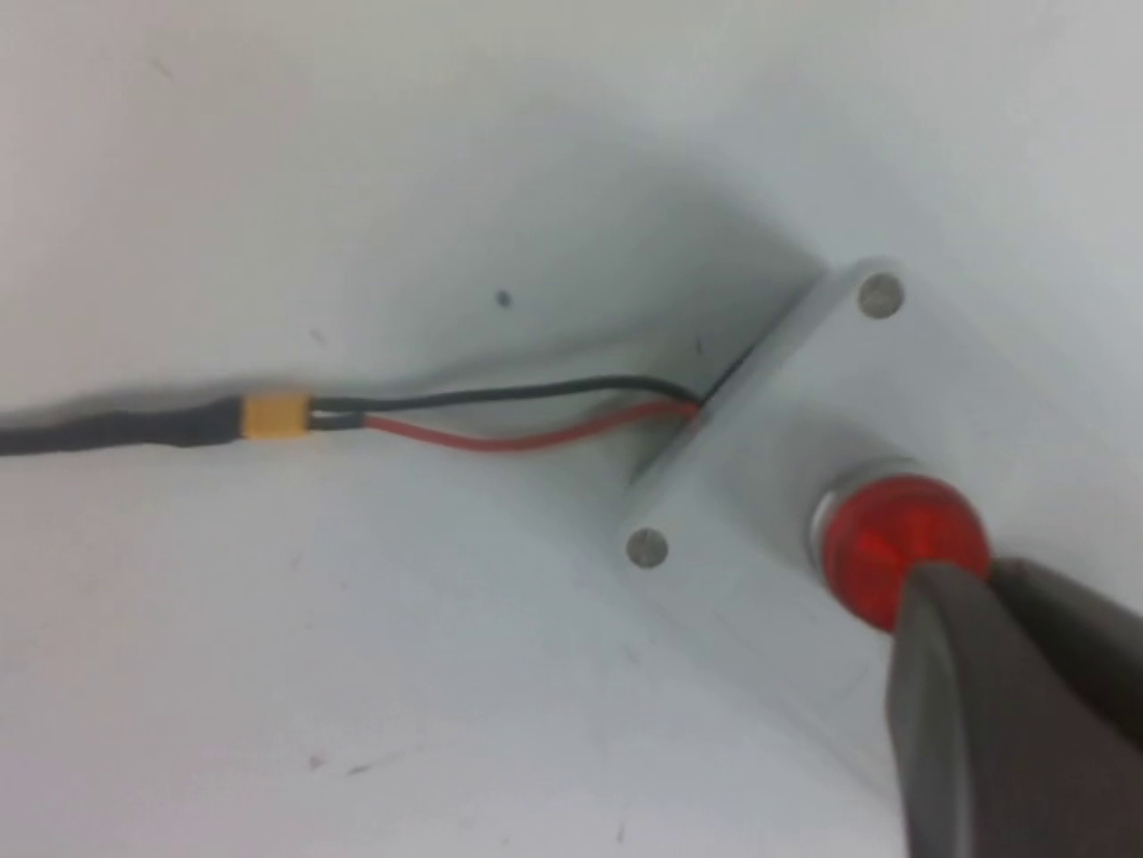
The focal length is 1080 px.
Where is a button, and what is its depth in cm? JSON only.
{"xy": [888, 529], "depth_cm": 17.4}
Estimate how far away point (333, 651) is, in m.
0.280
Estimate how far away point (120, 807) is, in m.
0.290
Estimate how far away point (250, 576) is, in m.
0.280
